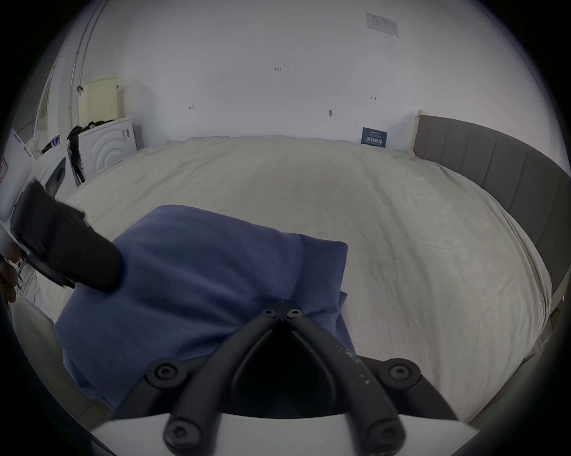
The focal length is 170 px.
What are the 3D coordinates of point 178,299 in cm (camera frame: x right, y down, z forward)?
(-7.1, 4.7, 9.0)

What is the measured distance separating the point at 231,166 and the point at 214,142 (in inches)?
20.39

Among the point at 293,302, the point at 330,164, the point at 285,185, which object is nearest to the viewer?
the point at 293,302

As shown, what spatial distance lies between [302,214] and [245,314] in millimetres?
148

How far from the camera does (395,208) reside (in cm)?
24.2

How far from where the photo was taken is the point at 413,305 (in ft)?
0.381

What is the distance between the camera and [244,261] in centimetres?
11.7

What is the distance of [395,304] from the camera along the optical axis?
0.121 meters

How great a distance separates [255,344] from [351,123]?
119.0 cm

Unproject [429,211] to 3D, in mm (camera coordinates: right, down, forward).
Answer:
(272, -32, 242)

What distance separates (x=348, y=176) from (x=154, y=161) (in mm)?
685

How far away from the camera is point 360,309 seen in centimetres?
12.3

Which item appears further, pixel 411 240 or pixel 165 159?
pixel 165 159

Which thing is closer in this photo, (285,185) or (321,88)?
(285,185)

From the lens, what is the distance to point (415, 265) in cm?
15.2

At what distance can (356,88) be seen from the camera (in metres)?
0.751

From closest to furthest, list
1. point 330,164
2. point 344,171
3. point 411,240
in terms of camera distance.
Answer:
point 411,240, point 344,171, point 330,164

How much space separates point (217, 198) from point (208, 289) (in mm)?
177

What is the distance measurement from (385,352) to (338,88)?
1204 mm

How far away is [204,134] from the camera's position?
3.375 feet

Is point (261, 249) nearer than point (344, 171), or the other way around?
point (261, 249)

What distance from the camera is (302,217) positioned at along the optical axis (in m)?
0.214

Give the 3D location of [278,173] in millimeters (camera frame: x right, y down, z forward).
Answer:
(-15, -111, 329)
